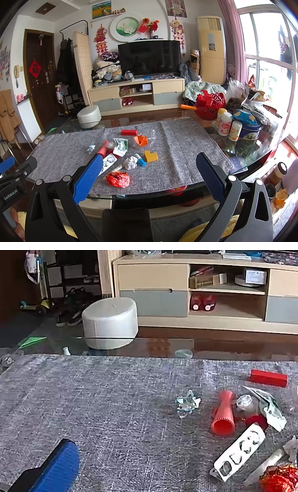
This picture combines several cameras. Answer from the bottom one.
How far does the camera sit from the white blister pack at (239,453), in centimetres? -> 35.2
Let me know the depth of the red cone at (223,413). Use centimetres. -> 40.8
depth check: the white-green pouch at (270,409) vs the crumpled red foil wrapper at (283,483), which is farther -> white-green pouch
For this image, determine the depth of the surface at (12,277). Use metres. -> 2.251
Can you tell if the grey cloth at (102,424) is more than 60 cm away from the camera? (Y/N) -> N
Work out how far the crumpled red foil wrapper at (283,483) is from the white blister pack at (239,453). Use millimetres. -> 83
